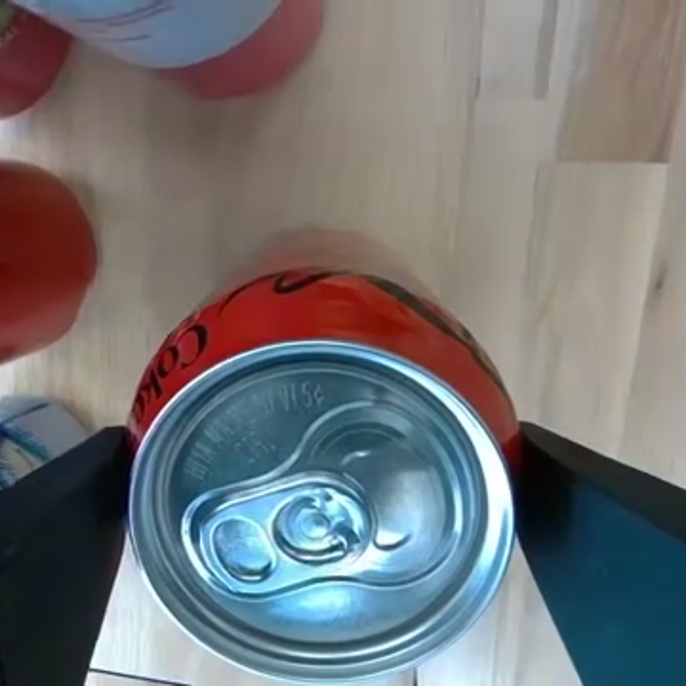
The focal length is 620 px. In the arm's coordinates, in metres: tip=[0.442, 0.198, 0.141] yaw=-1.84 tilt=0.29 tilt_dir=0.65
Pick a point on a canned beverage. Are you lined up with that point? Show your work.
Canned beverage: pixel (324, 422)
Where the gripper would land: (320, 456)
Gap right in the image ≈ 0.004 m
Gap up in the image ≈ 0.013 m
Image right, in the arm's axes = (cos(yaw), sin(yaw)) = (cos(-1.84), sin(-1.84)) = (-0.266, -0.964)
Image up, in the arm's axes = (-sin(yaw), cos(yaw)) = (0.964, -0.266)
Move = gap right × image right + gap up × image up = 0.004 × (-0.266, -0.964) + 0.013 × (0.964, -0.266) = (0.011, -0.007) m
Goal = tip + move = (0.442, 0.198) + (0.011, -0.007) = (0.453, 0.191) m
Distance to move = √(0.011² + (-0.007)²) = 0.013 m
Lined up (within 0.02 m)? 0.013 < 0.02, so yes
